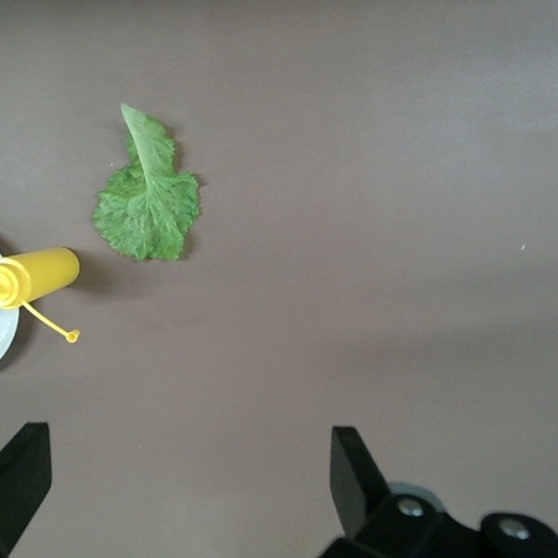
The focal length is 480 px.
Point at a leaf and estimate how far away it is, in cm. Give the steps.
Pixel: (146, 210)
Endpoints: (134, 257), (167, 134)
Apparent size = sqrt((167 - 134)**2 + (257 - 134)**2) = 127 px
True size ~ 14.5 cm
Distance = focal length * true size / apparent size = 480 * 14.5 / 127 = 54.8 cm
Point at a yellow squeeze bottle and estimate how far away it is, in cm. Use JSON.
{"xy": [13, 282], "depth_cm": 41.8}
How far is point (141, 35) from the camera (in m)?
0.531
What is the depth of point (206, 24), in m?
0.526
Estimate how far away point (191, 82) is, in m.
0.535
